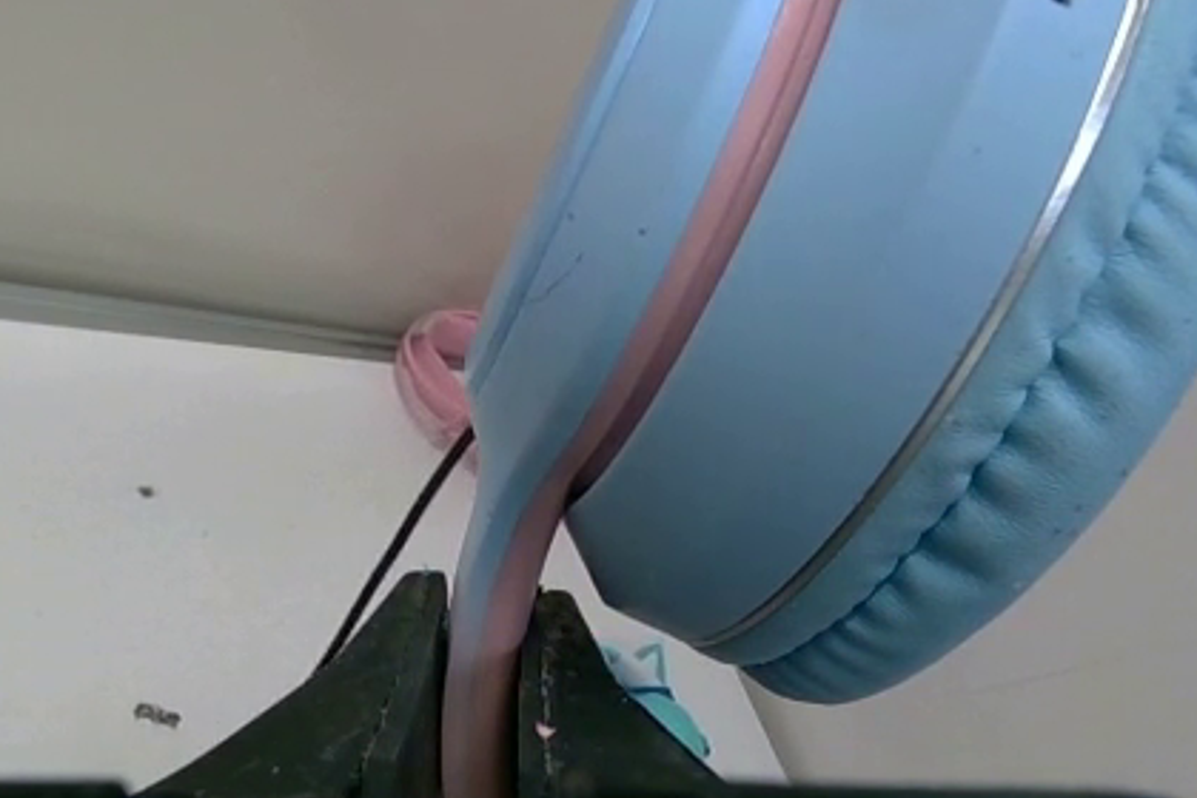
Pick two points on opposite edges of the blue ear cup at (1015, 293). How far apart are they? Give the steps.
Physical span ≈ 3.8 cm
Edges: (774, 181), (1190, 375)
Apparent span = √((1190 - 774)² + (375 - 181)²) = 459 px
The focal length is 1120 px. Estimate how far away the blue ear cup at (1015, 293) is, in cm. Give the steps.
Distance from the camera = focal length · physical span / apparent span = 1120 · 3.8 / 459 = 9.3 cm
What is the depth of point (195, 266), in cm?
87.6
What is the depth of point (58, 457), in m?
0.755
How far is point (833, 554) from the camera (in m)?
0.104
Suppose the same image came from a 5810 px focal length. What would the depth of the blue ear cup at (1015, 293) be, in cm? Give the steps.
Distance from the camera = focal length · physical span / apparent span = 5810 · 3.8 / 459 = 48.1 cm
